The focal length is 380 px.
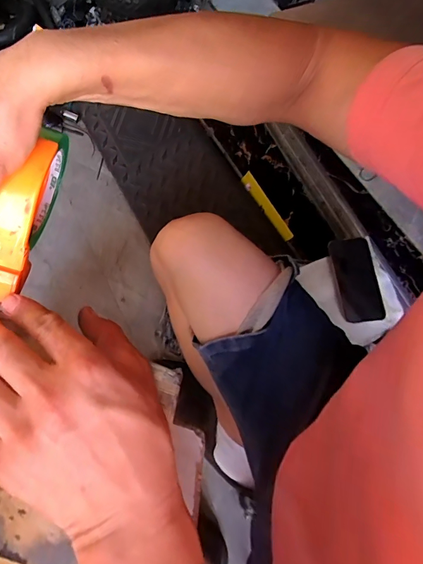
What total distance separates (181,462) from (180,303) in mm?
184

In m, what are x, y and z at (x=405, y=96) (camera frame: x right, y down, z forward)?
(0.126, -0.128, 0.262)

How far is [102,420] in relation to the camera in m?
0.237

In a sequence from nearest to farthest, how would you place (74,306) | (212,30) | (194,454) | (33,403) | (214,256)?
(33,403), (212,30), (194,454), (214,256), (74,306)

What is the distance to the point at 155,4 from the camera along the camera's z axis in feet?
2.929

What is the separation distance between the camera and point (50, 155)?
261mm

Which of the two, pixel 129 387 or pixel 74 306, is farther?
pixel 74 306

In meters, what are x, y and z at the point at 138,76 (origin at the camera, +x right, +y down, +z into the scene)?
(-0.052, -0.150, 0.243)

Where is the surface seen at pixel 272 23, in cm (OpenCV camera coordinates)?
(5.1, -21.4, 28.6)

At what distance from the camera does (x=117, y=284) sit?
840 millimetres

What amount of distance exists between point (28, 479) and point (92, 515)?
0.041 meters

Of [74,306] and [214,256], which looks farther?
[74,306]

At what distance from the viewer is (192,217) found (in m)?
0.510

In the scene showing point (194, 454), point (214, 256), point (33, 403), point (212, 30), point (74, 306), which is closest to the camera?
point (33, 403)

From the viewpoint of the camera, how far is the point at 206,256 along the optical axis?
0.492 meters

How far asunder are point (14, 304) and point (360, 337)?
2.395 ft

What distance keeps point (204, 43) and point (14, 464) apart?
0.301 meters

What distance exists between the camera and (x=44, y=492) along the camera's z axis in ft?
0.753

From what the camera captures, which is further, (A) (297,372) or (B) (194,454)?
(A) (297,372)

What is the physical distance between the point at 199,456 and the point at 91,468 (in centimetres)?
19.2

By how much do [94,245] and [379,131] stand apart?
689mm

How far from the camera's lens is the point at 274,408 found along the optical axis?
1.699 feet

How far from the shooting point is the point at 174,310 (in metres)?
0.553
